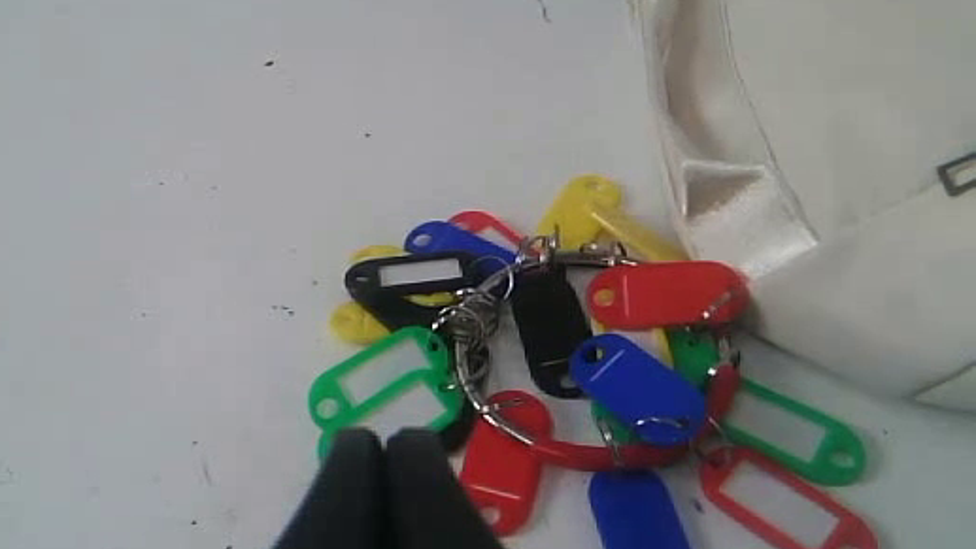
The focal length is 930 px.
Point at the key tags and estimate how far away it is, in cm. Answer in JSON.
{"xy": [580, 368], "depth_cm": 28.4}
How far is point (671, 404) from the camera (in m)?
0.262
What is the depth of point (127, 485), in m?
0.279
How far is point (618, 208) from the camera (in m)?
0.347
